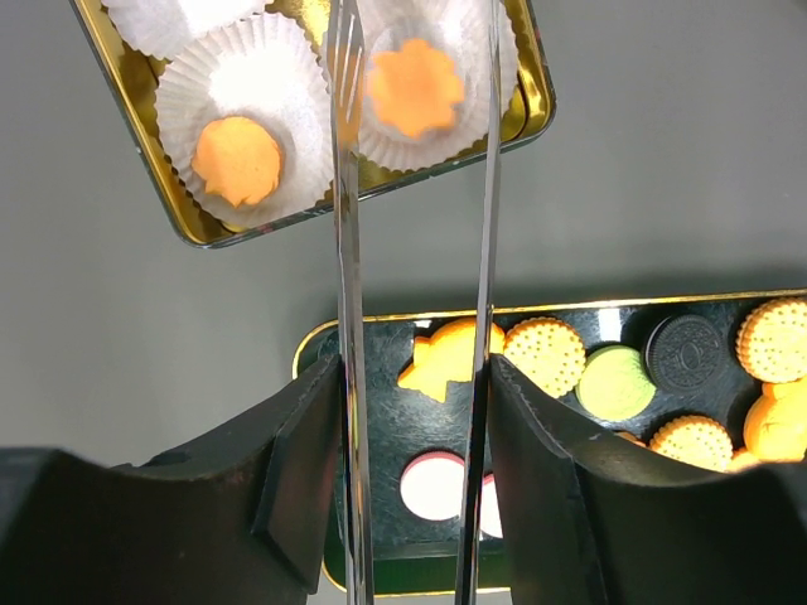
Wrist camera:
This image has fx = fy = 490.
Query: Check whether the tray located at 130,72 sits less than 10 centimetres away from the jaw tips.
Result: No
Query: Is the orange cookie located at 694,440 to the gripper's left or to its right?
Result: For alignment with the orange cookie located at 694,440, the direction of travel is right.
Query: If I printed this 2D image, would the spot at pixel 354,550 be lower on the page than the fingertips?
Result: Yes.
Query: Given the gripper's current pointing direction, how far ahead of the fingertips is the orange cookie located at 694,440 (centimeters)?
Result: To be level with the orange cookie located at 694,440, the gripper must still advance 4.2 centimetres.
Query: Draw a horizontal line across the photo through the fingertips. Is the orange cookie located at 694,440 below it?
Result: Yes.
